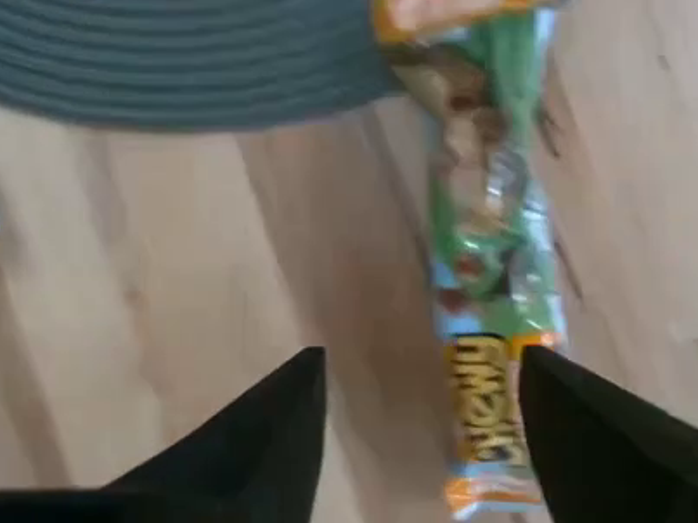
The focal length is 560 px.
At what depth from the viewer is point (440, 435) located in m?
0.152

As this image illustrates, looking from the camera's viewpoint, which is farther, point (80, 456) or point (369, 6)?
point (80, 456)

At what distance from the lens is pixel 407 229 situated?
0.498 ft

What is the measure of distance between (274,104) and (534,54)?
70 millimetres

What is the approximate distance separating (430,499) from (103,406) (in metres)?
0.104

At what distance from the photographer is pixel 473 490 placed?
0.130 metres

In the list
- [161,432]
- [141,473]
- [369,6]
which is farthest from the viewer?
[161,432]

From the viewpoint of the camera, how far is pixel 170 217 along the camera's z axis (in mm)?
167

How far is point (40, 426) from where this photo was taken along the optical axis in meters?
0.182

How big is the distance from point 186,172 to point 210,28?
0.135ft

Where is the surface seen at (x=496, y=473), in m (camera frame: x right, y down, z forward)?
(0.034, 0.049, 0.127)

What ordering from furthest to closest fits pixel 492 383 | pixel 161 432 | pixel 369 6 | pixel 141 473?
1. pixel 161 432
2. pixel 369 6
3. pixel 492 383
4. pixel 141 473

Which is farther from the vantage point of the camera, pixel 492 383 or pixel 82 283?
pixel 82 283

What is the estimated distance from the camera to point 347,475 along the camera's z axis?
159 millimetres

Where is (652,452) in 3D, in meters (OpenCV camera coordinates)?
(0.035, 0.022, 0.062)

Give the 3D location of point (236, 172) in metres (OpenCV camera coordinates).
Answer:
(-0.032, -0.025, 0.162)

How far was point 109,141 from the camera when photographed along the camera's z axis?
0.559ft

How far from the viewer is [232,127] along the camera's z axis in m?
0.161

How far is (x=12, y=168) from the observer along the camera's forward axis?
179 mm

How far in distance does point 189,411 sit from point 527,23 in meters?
0.139

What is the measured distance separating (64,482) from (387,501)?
105mm

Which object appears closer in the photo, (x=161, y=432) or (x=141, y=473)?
(x=141, y=473)

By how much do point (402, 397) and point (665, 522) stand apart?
9.8 cm
